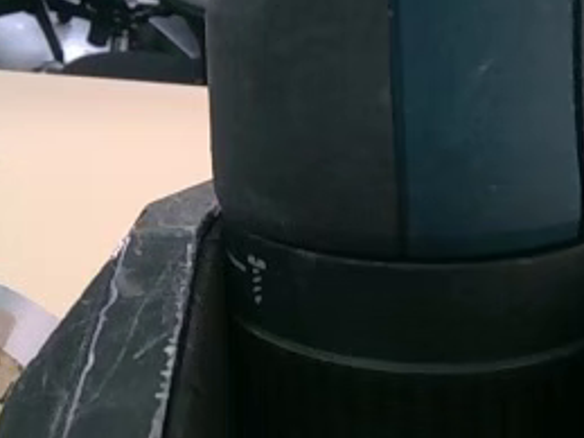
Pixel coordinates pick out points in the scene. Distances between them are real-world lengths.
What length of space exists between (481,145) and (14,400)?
1.53 inches

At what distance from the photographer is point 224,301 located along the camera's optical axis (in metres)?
0.084

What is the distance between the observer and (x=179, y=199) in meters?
0.091

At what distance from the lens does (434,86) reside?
0.067m

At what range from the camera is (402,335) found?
0.240 feet

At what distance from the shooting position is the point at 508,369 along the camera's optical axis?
74 mm

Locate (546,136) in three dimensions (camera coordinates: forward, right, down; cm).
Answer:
(6.9, 2.0, -0.6)

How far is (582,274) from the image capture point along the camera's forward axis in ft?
0.244

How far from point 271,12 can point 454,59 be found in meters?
0.015

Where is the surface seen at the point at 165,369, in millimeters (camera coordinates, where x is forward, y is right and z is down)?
(65, -9, 10)

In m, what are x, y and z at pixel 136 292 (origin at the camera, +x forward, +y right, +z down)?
(0.075, -0.012, 0.006)

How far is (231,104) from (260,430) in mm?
31

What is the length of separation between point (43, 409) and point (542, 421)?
41mm

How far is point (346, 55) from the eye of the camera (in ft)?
0.222

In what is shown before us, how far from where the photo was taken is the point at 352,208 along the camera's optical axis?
0.071 m

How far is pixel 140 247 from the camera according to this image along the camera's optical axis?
0.268 ft

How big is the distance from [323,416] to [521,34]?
3.6 cm
